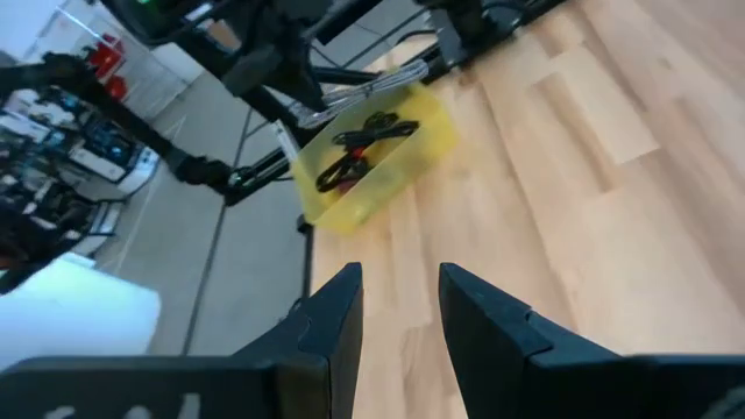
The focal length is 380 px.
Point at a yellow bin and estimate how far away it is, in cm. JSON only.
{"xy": [338, 211], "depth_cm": 55.3}
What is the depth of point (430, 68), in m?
0.640
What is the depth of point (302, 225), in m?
0.672
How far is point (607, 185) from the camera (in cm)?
38.5
